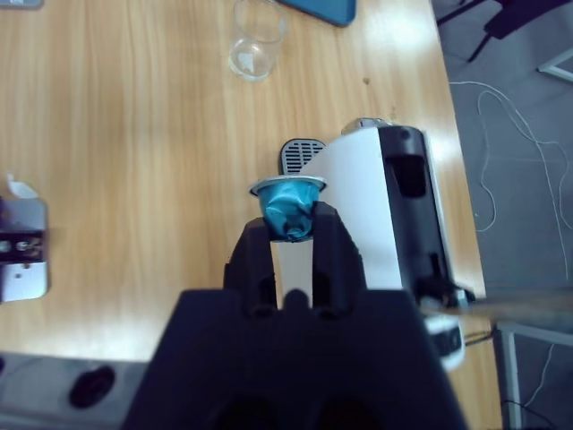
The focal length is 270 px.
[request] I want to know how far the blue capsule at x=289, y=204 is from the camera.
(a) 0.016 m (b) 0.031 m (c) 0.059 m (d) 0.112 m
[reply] (d)
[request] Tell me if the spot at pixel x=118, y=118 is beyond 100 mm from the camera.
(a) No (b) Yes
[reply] (b)
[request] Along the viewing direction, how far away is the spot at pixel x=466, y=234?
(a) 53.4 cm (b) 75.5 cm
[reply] (a)
